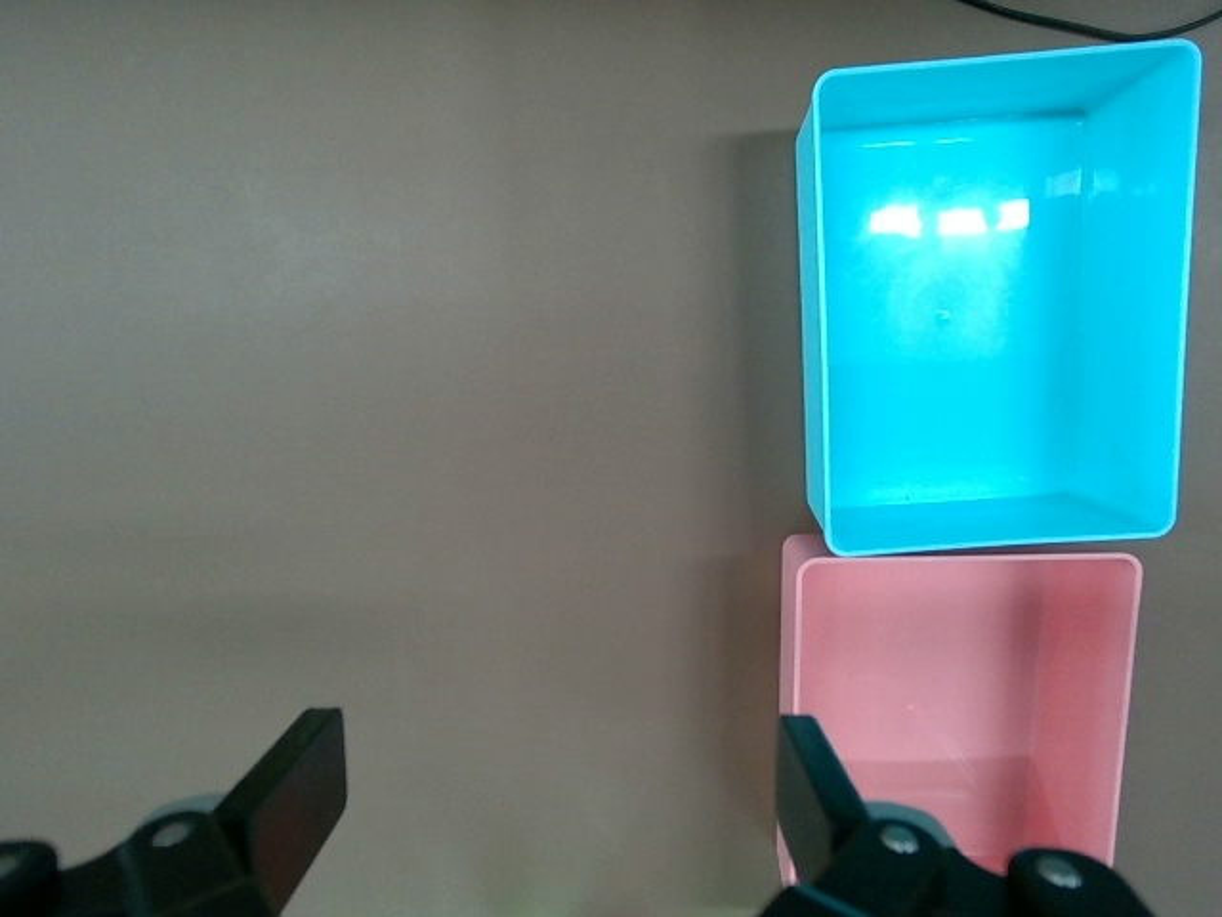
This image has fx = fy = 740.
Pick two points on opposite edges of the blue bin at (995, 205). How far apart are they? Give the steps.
Actual span ≈ 32.2 cm
Edges: (996, 56), (1013, 543)
Span in the image = √((1013 - 996)² + (543 - 56)²) = 487 px
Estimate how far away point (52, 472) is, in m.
0.623
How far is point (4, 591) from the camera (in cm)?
64.2
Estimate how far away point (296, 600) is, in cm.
63.6
